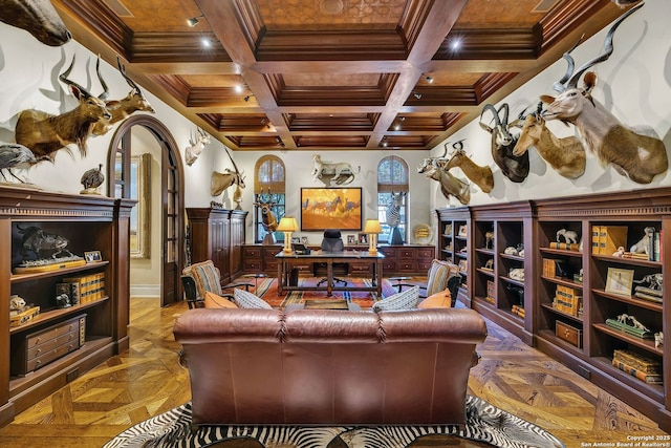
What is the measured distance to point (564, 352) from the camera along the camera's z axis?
306 cm

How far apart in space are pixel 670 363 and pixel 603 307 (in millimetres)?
769

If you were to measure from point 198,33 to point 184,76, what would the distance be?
122 centimetres

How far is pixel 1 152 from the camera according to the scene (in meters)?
2.09

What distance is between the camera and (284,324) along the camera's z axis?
5.84ft

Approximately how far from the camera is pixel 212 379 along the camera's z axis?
6.17 feet

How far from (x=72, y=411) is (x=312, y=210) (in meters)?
5.96

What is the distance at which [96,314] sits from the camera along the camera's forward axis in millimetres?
3303

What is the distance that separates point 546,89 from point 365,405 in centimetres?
374

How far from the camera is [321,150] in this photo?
7766mm

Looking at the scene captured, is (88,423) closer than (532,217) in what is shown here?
Yes

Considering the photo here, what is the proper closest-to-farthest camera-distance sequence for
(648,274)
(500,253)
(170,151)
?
(648,274), (500,253), (170,151)

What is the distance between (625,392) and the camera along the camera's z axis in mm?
2398

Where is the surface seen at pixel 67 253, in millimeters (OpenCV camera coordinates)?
(-2606, 286, 2990)

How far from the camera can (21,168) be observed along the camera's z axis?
2494mm

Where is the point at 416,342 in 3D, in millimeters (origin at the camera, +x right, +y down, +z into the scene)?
(473, 690, 1790)

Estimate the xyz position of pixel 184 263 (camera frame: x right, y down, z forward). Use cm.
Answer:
(-262, 69, 532)

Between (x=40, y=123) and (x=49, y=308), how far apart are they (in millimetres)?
1656

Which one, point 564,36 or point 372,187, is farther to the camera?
point 372,187

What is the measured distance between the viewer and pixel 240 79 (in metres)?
4.18

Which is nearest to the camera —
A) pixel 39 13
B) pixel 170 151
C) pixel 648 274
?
pixel 39 13

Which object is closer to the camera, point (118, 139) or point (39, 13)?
point (39, 13)

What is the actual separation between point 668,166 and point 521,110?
76.9 inches
